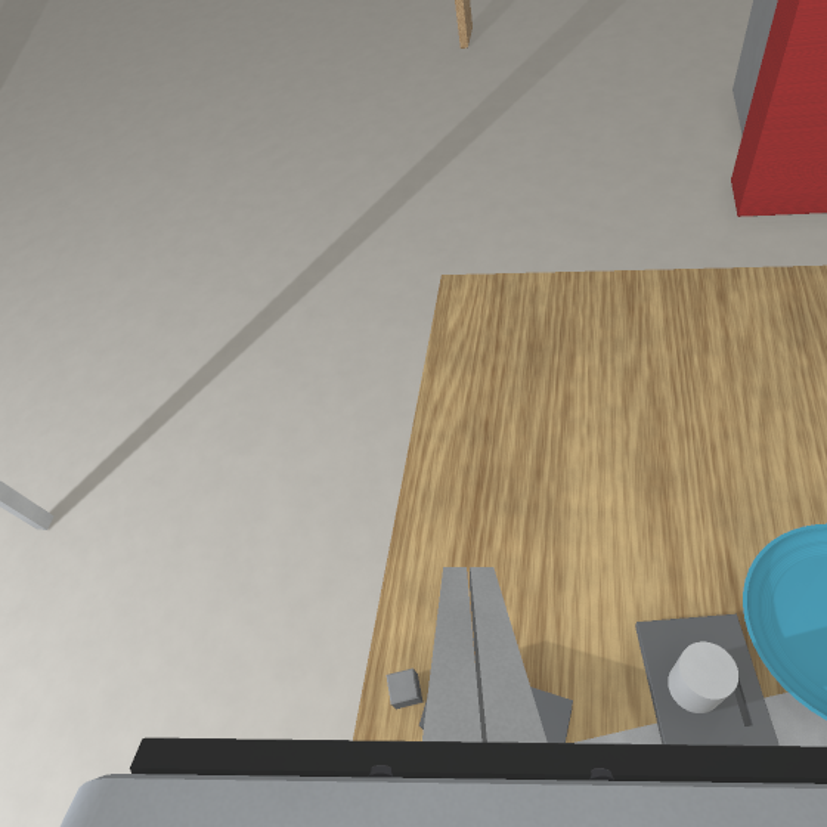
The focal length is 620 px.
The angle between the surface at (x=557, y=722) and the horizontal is 0°.
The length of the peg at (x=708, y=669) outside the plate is 2.5 inches.
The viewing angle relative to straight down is 36°.
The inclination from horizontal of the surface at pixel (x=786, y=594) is 0°.
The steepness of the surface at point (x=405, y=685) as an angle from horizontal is 0°.
